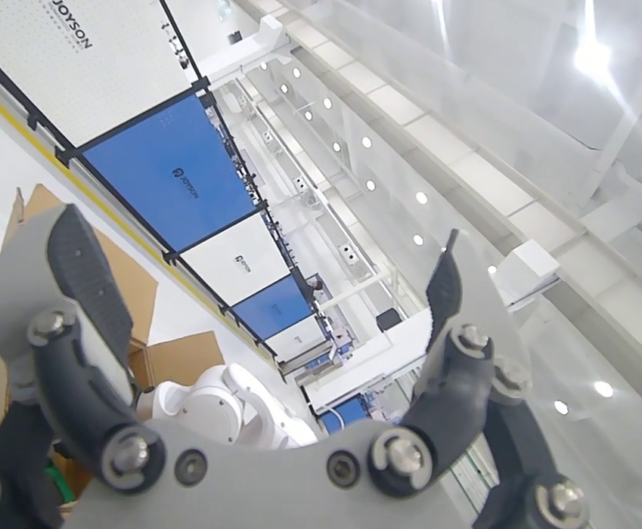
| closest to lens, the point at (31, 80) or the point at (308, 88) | point at (31, 80) |
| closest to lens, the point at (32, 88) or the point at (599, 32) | point at (32, 88) |
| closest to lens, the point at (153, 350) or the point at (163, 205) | point at (153, 350) |
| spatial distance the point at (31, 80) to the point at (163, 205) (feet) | 4.5 |
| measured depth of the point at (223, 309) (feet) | 15.1 |
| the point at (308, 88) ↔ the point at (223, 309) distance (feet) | 18.5 |
